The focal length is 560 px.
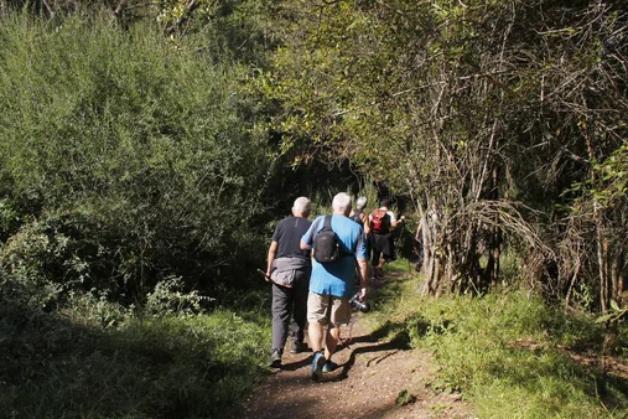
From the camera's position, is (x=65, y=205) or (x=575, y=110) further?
(x=65, y=205)

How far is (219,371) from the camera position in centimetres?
555

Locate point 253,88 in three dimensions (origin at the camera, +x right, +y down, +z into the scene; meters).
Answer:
(-0.87, -1.72, 7.94)

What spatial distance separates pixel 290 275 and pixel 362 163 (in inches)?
159

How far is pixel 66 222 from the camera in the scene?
7166 mm

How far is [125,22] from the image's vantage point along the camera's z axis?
1370cm

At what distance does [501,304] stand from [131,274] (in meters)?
4.69

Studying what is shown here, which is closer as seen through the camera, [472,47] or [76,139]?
[472,47]

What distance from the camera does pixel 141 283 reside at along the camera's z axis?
7.29 m

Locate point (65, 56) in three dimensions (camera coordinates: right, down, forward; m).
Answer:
(-4.21, -2.59, 9.28)

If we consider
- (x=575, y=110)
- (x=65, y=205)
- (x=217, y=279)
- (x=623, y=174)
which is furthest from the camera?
(x=217, y=279)

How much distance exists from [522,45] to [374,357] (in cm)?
354

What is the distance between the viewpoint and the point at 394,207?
1361cm

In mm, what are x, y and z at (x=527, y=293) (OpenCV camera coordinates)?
(2563, 1008, 6808)

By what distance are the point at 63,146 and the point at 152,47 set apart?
3317 mm

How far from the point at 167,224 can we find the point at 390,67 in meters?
3.98

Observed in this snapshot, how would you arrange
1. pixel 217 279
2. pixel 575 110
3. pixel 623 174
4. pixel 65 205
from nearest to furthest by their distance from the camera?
1. pixel 623 174
2. pixel 575 110
3. pixel 65 205
4. pixel 217 279

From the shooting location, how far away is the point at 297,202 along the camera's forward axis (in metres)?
6.16

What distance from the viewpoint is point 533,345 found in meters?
5.85

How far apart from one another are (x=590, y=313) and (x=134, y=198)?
19.8 ft

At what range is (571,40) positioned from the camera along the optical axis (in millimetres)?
5559

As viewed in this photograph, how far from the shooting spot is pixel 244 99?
404 inches

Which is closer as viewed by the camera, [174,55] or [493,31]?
[493,31]
